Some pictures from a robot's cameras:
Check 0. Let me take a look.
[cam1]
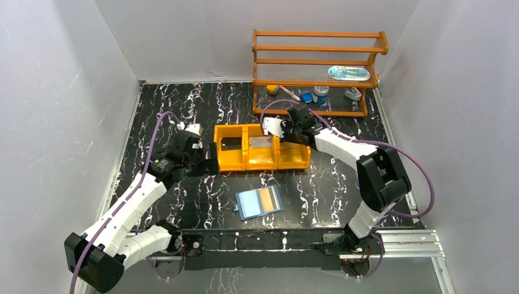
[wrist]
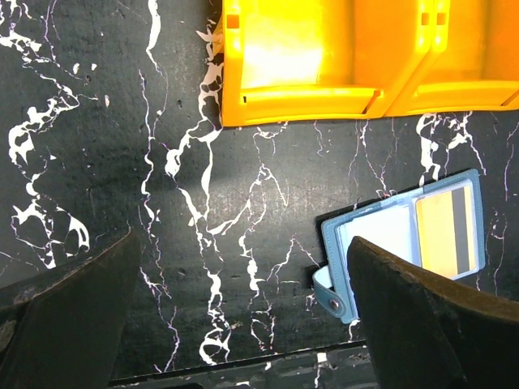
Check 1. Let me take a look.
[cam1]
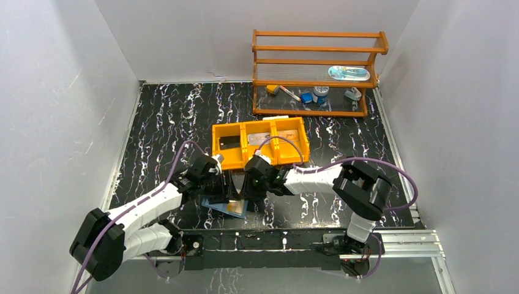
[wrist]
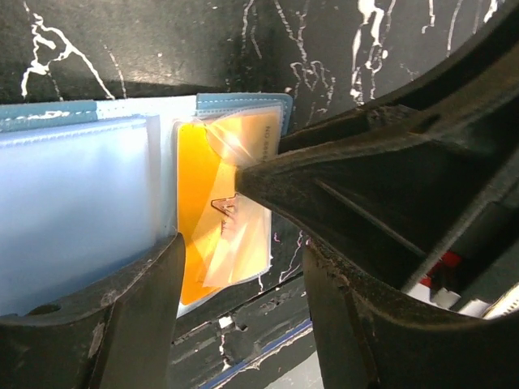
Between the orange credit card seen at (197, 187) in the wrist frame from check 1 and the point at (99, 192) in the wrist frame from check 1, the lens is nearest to the point at (99, 192) in the wrist frame from check 1.
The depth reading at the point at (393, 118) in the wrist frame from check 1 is 140 millimeters.
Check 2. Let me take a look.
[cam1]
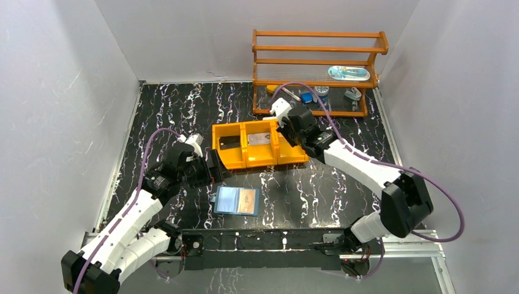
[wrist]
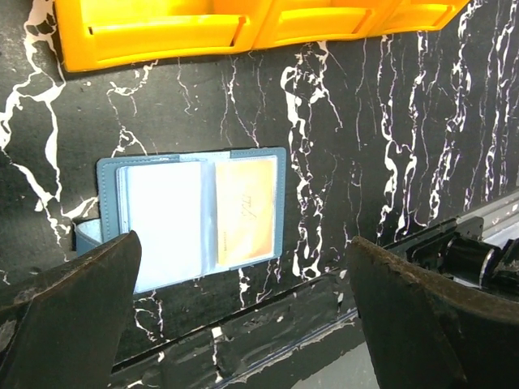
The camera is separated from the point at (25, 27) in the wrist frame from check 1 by 103 millimeters.
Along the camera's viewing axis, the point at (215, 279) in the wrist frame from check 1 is 179 millimeters out.
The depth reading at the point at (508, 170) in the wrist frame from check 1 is 95 millimeters.
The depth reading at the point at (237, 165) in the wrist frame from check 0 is 278 millimeters.
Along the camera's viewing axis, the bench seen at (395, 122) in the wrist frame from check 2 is 406 millimeters out.
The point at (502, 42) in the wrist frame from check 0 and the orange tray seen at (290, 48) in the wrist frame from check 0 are 172 millimeters apart.
